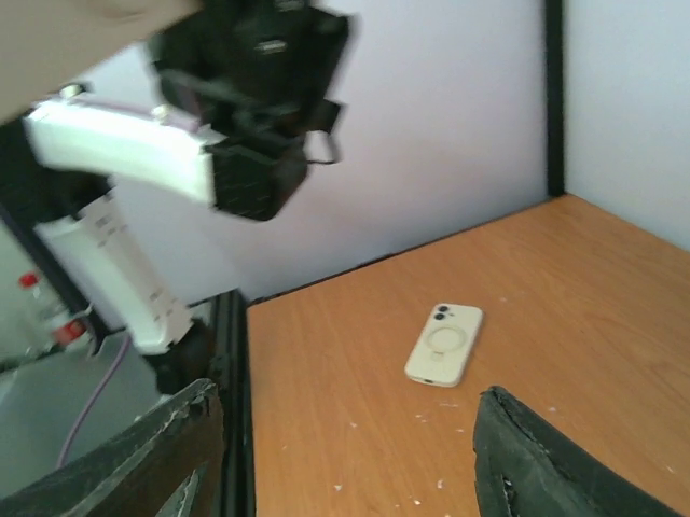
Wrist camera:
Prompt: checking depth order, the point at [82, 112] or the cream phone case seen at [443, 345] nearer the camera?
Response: point at [82, 112]

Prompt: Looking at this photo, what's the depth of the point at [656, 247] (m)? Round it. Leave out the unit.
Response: 0.66

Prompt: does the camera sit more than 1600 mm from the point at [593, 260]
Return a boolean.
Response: False

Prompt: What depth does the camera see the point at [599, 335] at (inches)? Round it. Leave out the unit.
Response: 22

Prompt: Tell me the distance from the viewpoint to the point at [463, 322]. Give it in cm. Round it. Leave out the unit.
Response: 62

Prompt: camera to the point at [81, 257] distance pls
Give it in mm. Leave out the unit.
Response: 457

